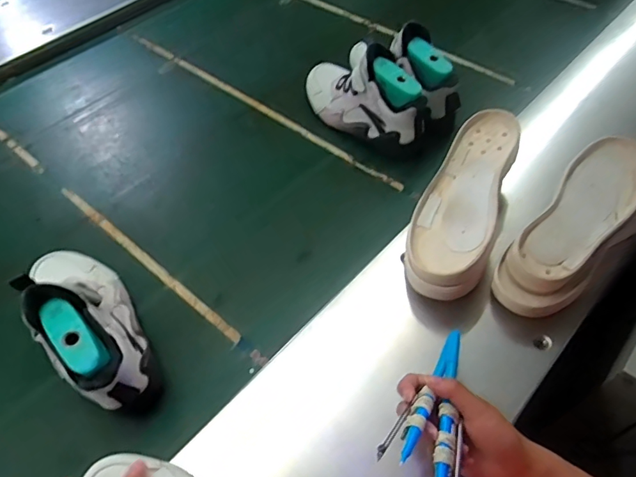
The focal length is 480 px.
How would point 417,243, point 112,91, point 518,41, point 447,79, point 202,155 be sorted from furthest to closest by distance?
point 518,41
point 112,91
point 202,155
point 447,79
point 417,243

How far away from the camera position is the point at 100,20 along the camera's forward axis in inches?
40.20

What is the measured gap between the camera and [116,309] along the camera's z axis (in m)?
0.55

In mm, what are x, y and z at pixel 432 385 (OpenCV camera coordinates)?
(98, 125, 397)

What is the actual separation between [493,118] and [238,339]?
0.42m

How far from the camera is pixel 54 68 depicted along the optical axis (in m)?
0.96

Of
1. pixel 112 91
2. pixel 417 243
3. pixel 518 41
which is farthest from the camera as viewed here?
pixel 518 41

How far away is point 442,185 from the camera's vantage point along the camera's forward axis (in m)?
0.58

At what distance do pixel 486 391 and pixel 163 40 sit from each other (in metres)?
0.86

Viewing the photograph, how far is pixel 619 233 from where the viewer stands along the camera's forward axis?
0.55m

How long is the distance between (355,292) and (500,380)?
0.20m

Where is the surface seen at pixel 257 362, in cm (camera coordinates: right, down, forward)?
(-6.6, 14.1, 54.5)

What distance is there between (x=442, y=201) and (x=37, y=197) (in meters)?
0.58

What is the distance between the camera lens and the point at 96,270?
0.61 metres

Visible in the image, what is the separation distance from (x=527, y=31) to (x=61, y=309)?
96.7cm

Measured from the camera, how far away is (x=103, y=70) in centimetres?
93.8

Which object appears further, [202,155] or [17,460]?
[202,155]

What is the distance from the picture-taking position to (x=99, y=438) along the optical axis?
0.52 meters

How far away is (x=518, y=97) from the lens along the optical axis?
806 millimetres

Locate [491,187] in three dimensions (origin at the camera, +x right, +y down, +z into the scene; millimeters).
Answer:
(203, -60, 549)

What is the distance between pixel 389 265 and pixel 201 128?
41.1 cm

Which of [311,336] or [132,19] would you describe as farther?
[132,19]
